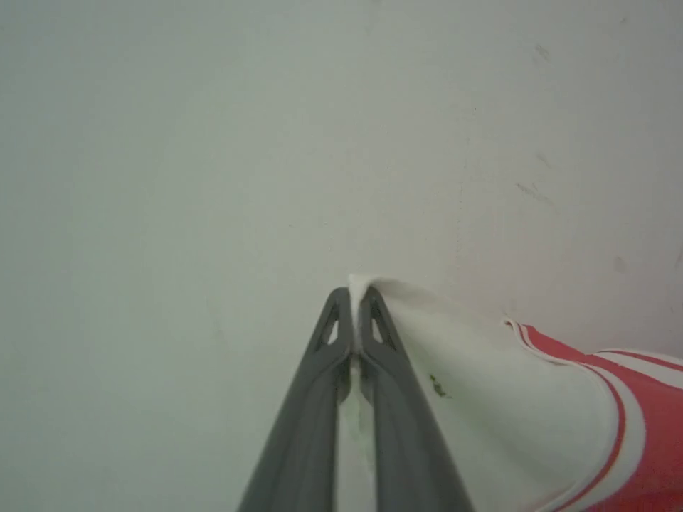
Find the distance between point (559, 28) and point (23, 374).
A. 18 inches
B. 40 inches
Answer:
A
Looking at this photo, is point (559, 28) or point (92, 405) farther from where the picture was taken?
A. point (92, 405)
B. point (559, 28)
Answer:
A
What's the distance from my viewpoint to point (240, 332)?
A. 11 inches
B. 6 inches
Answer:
A
